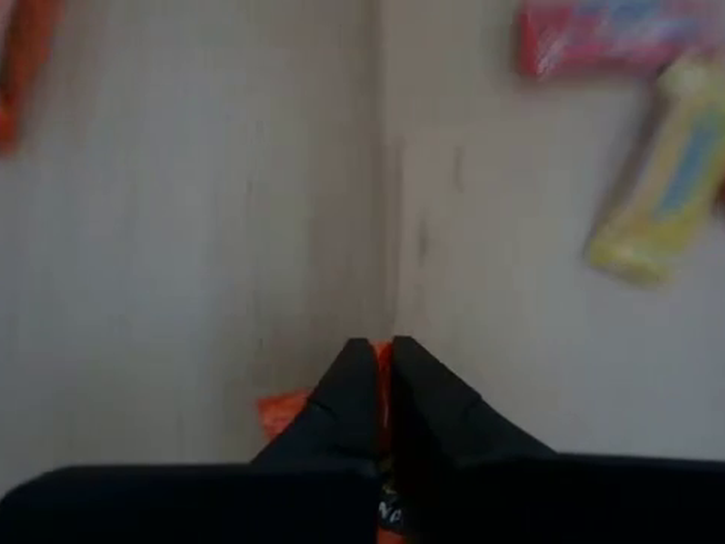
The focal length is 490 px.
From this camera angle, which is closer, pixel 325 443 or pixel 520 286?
pixel 325 443

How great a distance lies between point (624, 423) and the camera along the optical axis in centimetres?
13.5

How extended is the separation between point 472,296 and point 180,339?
7.4 centimetres

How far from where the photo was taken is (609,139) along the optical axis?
14.5 centimetres

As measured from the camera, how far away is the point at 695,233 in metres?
0.147

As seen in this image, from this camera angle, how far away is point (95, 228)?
4.48 inches

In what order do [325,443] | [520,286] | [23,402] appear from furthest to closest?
[520,286]
[23,402]
[325,443]

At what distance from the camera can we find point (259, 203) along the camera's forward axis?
12.3cm

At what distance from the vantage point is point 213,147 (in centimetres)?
12.2

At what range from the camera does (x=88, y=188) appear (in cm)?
11.5

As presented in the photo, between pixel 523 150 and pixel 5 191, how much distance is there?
0.439 feet

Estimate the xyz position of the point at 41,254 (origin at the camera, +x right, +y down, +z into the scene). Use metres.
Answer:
(-0.077, -0.004, 0.111)

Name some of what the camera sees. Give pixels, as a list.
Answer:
- orange candy [287,408]

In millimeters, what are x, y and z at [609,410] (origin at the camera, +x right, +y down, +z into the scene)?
(65, 37, 135)

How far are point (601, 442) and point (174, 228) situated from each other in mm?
123

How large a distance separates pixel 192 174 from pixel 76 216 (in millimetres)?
30

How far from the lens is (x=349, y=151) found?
12.9cm

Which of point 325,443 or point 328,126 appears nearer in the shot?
point 325,443
